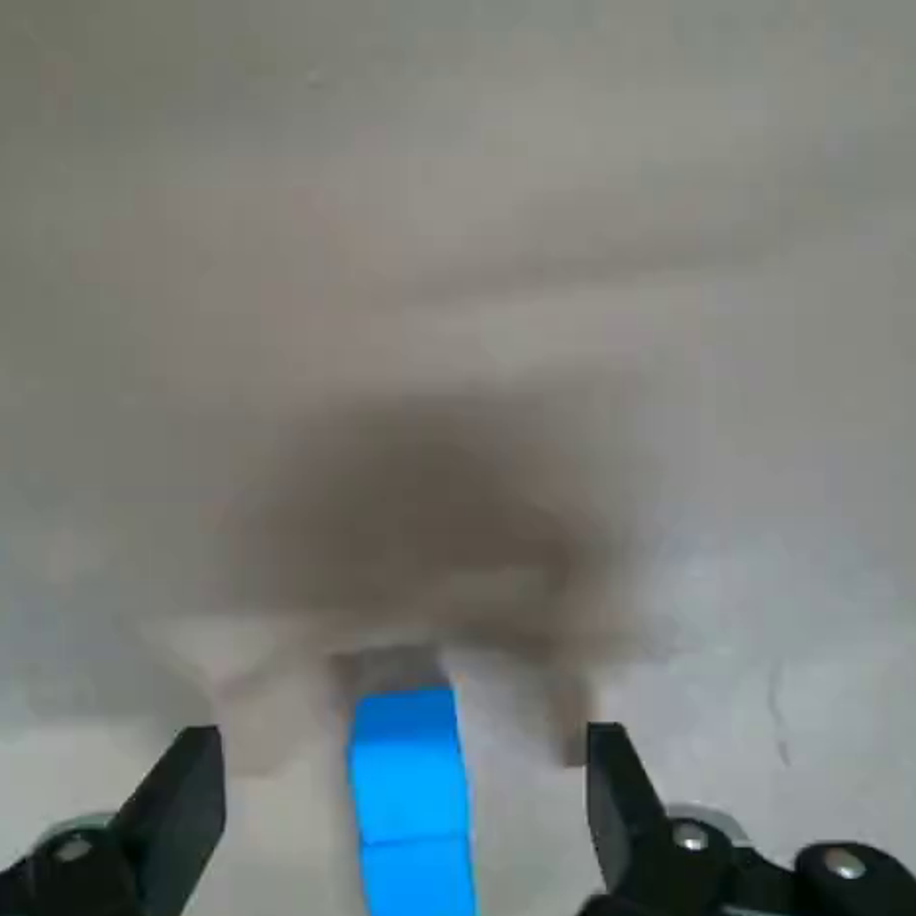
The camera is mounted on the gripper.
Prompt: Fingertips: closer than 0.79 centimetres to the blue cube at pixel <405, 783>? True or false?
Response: False

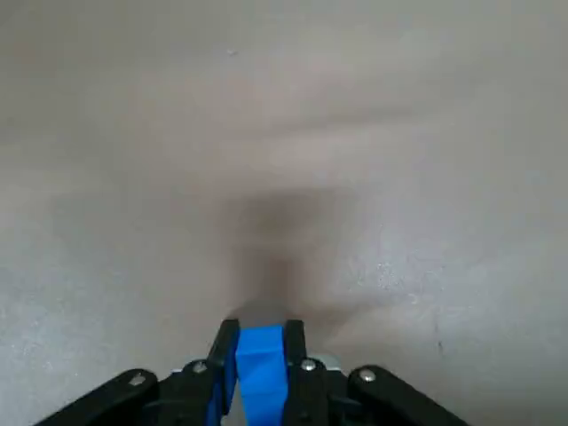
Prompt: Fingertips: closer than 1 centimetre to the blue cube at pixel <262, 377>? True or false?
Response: False

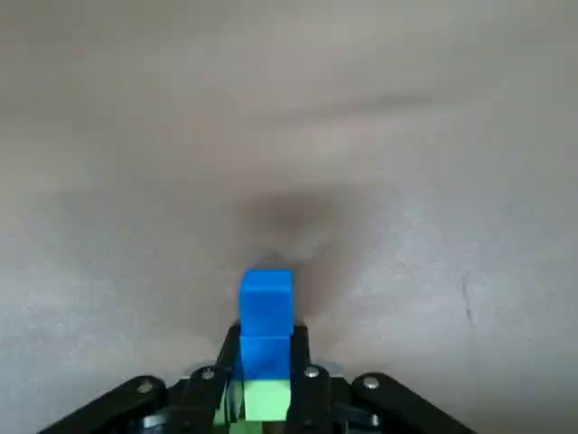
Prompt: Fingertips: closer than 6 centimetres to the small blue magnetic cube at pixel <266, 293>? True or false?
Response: True

